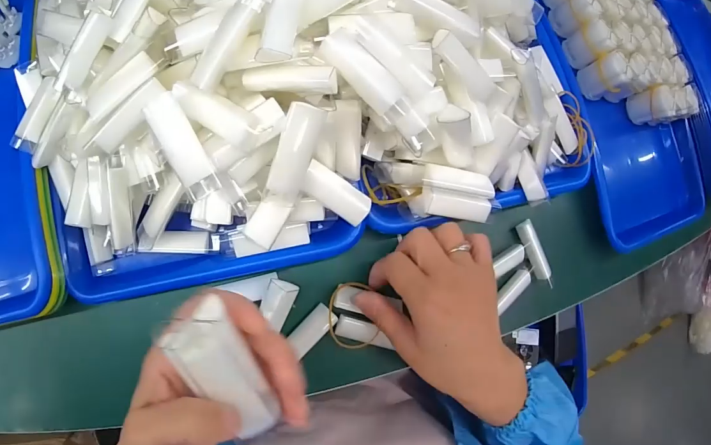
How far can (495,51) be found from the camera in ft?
0.889

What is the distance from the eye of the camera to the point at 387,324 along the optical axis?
0.274 metres

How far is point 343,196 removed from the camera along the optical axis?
259mm

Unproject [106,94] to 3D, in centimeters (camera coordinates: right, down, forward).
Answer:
(-15.9, -8.8, 21.0)

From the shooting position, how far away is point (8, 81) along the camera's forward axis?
0.794 ft

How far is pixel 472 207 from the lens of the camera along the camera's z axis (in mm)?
290

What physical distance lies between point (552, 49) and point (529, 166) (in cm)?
14.5

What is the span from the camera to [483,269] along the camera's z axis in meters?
0.277

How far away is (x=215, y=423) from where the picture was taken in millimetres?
149

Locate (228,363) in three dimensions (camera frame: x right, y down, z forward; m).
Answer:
(-0.056, 0.064, 0.163)

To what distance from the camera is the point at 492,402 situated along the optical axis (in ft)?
0.834

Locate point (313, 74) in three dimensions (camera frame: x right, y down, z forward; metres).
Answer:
(-0.022, -0.089, 0.225)

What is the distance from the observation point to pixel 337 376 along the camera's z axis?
308mm

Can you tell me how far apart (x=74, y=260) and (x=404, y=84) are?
0.281 m

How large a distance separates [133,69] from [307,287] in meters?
0.209
